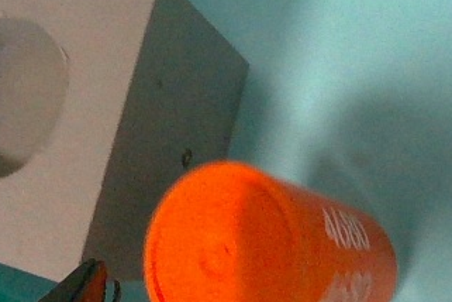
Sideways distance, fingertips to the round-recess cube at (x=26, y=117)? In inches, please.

3.3 in left.

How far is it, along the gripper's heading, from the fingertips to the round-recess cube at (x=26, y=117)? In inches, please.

Around 3.2 in.

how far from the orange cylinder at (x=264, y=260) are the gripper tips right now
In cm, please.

Around 1.1 cm.

